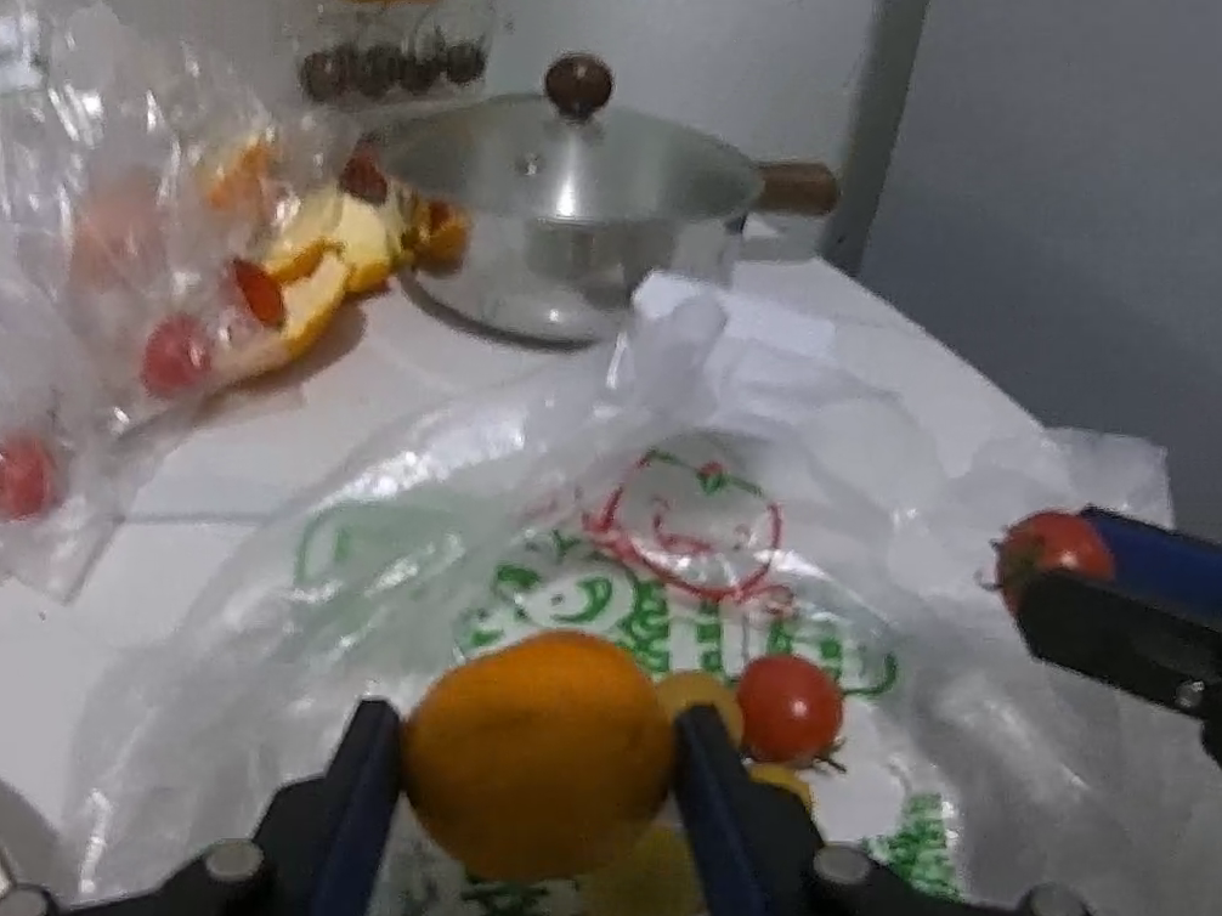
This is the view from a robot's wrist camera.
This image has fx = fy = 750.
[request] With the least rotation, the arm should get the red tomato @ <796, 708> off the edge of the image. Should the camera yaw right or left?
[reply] left
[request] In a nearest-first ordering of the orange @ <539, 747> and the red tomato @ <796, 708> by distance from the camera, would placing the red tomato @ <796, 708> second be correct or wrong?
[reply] correct
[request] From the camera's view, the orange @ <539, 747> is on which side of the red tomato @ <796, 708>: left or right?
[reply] left
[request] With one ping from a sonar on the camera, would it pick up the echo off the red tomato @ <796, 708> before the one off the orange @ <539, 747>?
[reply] no
